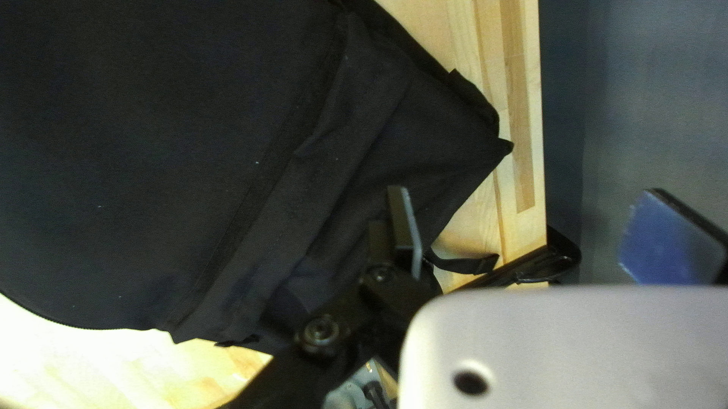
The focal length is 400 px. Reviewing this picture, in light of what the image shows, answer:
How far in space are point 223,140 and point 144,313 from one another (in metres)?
0.15

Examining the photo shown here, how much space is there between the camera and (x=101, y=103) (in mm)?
230

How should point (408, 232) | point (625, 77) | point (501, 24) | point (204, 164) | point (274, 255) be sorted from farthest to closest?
point (625, 77) > point (501, 24) > point (274, 255) > point (204, 164) > point (408, 232)

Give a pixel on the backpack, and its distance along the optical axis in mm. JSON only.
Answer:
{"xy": [174, 152], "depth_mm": 253}

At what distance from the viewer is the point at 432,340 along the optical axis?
0.08 m

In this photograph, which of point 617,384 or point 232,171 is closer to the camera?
point 617,384

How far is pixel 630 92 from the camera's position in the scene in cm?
52.3

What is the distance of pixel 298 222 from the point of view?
297mm

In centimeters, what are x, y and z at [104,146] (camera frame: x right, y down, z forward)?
(-15.1, -3.1, 23.8)

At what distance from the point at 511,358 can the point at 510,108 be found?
0.41 meters

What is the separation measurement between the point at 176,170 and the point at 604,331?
24.9cm

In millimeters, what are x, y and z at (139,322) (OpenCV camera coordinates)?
(-165, 95, 304)

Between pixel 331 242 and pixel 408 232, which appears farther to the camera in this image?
pixel 331 242

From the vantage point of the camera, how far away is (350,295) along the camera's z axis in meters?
0.11

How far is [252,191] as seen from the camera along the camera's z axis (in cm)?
27.7

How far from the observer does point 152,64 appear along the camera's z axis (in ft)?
0.76

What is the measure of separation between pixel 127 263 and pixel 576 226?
700 mm

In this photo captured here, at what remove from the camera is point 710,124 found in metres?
0.46
